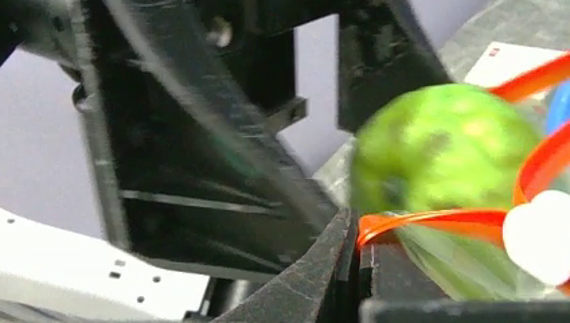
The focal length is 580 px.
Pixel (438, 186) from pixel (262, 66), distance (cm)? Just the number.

8.7

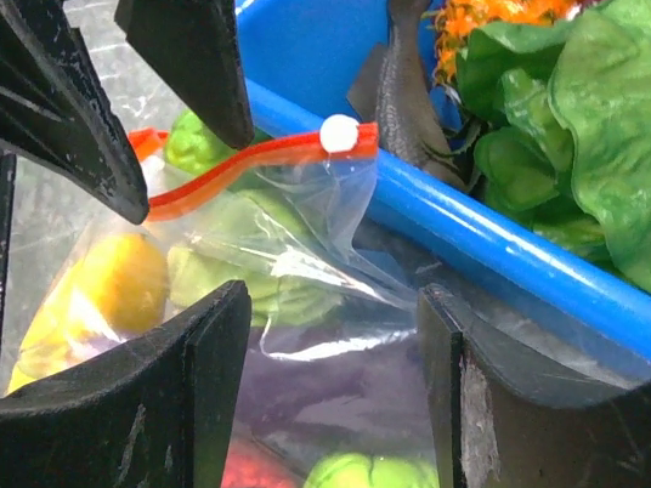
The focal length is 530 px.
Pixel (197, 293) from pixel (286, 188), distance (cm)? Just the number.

7.3

